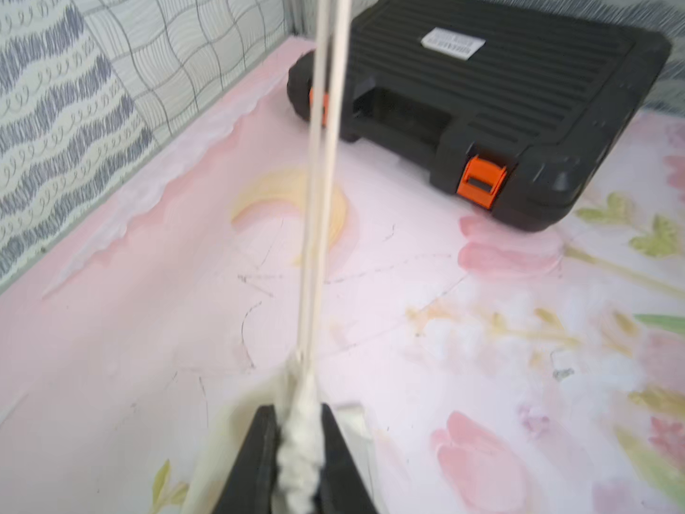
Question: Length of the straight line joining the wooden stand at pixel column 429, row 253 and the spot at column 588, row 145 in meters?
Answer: no wooden stand in view

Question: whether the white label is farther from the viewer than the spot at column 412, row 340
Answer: yes

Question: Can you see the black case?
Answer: yes

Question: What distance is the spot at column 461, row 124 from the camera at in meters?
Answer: 0.350 meters

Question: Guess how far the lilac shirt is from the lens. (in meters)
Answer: not in this picture

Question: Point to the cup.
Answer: cup not found

